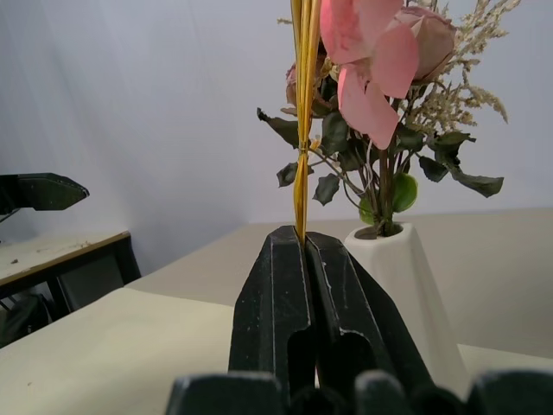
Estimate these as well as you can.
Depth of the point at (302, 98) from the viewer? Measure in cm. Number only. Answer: 9.6
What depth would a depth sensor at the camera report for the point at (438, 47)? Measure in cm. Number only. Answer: 17.0
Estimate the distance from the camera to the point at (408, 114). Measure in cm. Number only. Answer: 20.1
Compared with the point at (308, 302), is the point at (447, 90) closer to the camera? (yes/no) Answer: No
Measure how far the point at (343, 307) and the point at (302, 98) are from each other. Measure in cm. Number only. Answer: 6.0
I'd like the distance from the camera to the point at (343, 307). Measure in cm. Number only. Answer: 6.3
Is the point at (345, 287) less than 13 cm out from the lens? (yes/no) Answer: Yes
